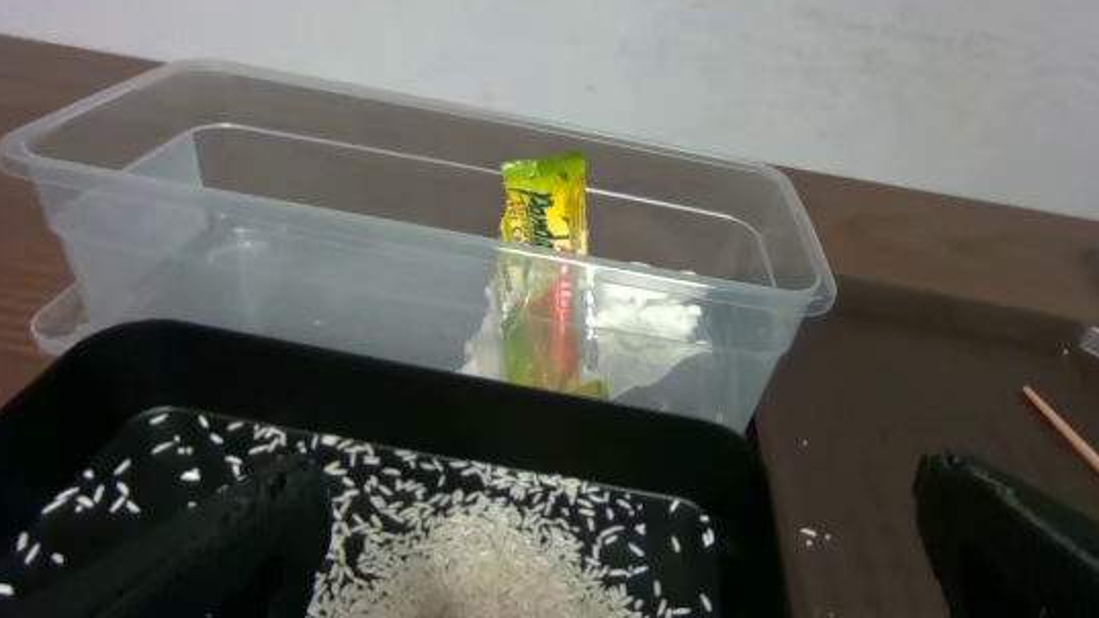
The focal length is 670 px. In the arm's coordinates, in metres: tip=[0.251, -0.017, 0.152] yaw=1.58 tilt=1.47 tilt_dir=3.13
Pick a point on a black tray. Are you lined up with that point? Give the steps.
Black tray: pixel (152, 365)
Spot straight below the gripper: below the image
Error right in the image ~ -0.160 m
Error up in the image ~ 0.136 m
Image right, in the arm's axes = (cos(yaw), sin(yaw)) = (cos(1.58), sin(1.58)) = (-0.009, 1.000)
Image up, in the arm's axes = (-sin(yaw), cos(yaw)) = (-1.000, -0.009)
Move = error right * image right + error up * image up = -0.160 * (-0.009, 1.000) + 0.136 * (-1.000, -0.009) = (-0.135, -0.161) m
New position = tip + move = (0.251, -0.017) + (-0.135, -0.161) = (0.116, -0.178) m
Distance to move = sqrt((-0.135)**2 + (-0.161)**2) = 0.210 m
Lined up (within 0.02 m)? 0.210 >= 0.02, so no
